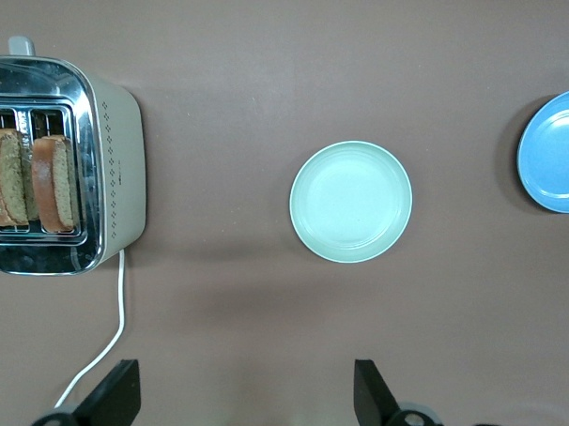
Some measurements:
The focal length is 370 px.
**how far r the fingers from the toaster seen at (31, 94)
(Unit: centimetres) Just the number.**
39.7

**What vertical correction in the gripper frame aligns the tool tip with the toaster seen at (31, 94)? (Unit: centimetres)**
up 18.8

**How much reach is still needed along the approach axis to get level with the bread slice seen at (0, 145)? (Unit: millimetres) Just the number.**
218

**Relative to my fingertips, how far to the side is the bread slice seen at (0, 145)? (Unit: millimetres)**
left 269

